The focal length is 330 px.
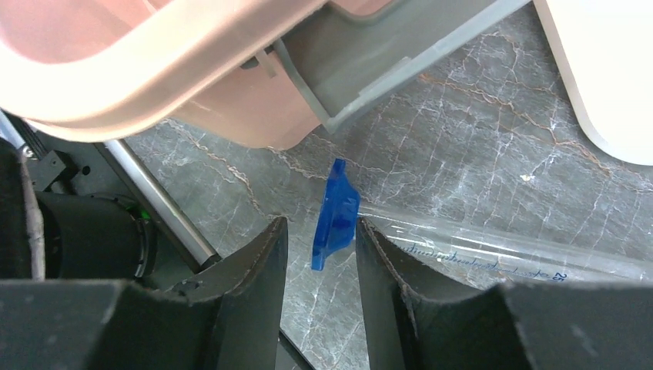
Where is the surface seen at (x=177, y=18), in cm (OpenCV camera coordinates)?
(-2.7, -3.1, 6.0)

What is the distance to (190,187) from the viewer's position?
0.213 metres

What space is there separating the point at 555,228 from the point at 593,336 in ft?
0.585

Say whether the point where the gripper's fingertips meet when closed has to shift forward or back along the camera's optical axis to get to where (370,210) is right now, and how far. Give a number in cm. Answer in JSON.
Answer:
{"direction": "forward", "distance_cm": 4.5}

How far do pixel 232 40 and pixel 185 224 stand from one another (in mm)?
171

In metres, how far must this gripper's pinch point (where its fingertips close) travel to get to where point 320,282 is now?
0.059

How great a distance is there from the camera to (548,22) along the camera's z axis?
0.181 m

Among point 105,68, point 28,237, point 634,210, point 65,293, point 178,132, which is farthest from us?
point 178,132

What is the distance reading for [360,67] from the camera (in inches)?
3.18

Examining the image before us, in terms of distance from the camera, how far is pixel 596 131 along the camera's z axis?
0.168 m

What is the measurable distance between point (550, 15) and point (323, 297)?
201 mm

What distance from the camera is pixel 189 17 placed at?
6.0 centimetres

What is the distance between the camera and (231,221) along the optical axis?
20.6 centimetres

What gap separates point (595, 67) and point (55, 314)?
0.235 m

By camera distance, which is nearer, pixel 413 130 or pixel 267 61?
pixel 267 61

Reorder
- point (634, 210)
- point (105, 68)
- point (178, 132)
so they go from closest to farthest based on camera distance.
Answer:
point (105, 68) < point (634, 210) < point (178, 132)

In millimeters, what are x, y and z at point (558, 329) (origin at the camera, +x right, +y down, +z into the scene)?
(22, 14, 31)

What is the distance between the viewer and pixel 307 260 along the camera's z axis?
0.196 meters

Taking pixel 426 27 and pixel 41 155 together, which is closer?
pixel 426 27

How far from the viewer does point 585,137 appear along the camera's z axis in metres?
0.181

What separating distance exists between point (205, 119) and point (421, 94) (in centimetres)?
13.6

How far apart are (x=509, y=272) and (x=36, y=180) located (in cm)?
29.8

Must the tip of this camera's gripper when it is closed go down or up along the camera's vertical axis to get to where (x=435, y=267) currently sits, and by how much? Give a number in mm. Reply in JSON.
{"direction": "down", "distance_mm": 29}

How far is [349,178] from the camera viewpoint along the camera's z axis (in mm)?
198

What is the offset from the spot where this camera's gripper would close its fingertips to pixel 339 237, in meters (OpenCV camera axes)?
(0.008, 0.007, 0.005)

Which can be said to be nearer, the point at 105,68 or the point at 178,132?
the point at 105,68

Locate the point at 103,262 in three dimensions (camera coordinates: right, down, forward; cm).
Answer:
(-11.2, 3.9, 16.7)
